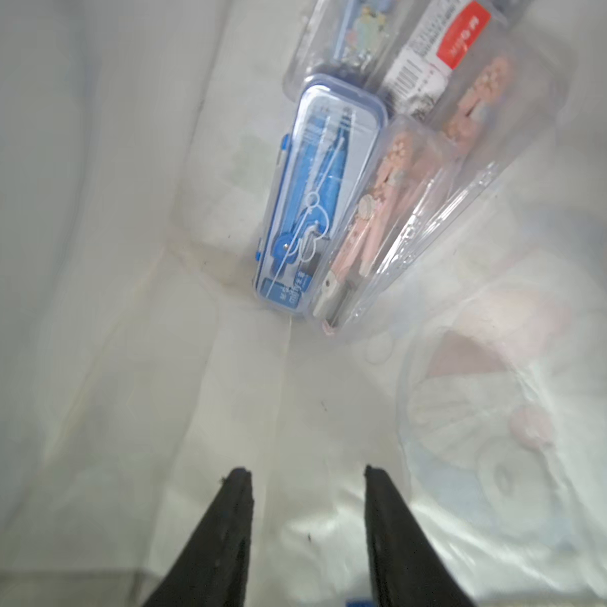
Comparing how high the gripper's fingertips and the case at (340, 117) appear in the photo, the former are lower.
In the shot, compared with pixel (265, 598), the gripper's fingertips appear higher.
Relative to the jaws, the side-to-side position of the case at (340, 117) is 1.5 cm right.
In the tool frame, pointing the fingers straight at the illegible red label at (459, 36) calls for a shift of 6.9 cm right and 11.9 cm up.
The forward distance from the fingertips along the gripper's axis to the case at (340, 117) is 13.2 cm.
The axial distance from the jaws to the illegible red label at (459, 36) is 12.9 cm.
